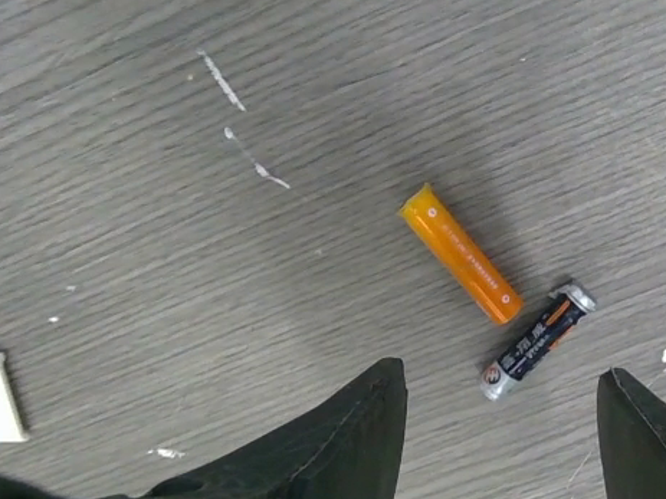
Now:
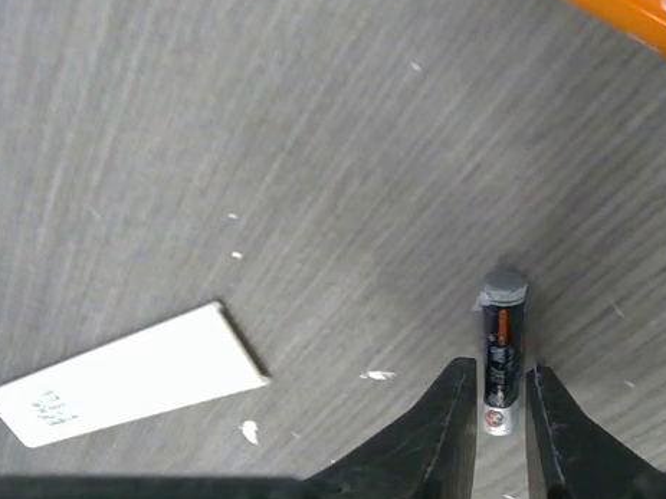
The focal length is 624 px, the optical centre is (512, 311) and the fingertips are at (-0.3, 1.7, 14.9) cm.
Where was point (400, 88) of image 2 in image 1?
[301, 259]
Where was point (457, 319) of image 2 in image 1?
[272, 424]
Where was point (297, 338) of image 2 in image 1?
[88, 406]
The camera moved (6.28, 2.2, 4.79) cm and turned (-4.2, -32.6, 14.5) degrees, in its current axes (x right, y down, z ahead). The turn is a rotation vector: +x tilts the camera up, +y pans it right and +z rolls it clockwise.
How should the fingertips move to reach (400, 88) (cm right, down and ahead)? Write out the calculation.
Match in image 1: (301, 259)
Lens distortion: small
Without the rotation = (301, 259) rotated by (4.2, 32.6, -14.5) degrees = (651, 222)
Shift in x = 651 - 400 = 251 px
Pixels from centre = 651 - 512 = 139 px
Depth = (focal length * move right - pixels from centre * move ahead) / shift = (624 * 6.28 - 139 * 4.79) / 251 = (3918.72 - 665.81) / 251 = 3252.91 / 251 = 13.0 cm
Right of the camera = (x - centre x) * depth / focal length = (400 - 512) * 13.0 / 624 = -2.3 cm
Down from the camera = (y - centre y) * depth / focal length = (88 - 311) * 13.0 / 624 = -4.6 cm
From the fingertips = (right, down, depth) - fingertips = (-2.3, -4.6, 13.0) - (-0.3, 1.7, 14.9) = (-2.0, -6.3, -1.9) cm
Would closing now pinch that exact spot? no
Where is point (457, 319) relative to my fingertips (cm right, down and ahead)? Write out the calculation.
Match in image 1: (272, 424)
Lens distortion: small
Without the rotation = (272, 424) rotated by (4.2, 32.6, -14.5) degrees = (665, 382)
Shift in x = 665 - 457 = 208 px
Pixels from centre = 665 - 512 = 153 px
Depth = (focal length * move right - pixels from centre * move ahead) / shift = (624 * 6.28 - 153 * 4.79) / 208 = (3918.72 - 732.87) / 208 = 3185.85 / 208 = 15.3 cm
Right of the camera = (x - centre x) * depth / focal length = (457 - 512) * 15.3 / 624 = -1.3 cm
Down from the camera = (y - centre y) * depth / focal length = (319 - 311) * 15.3 / 624 = 0.2 cm
From the fingertips = (right, down, depth) - fingertips = (-1.3, 0.2, 15.3) - (-0.3, 1.7, 14.9) = (-1.0, -1.5, 0.4) cm
Would closing now pinch that exact spot? maybe
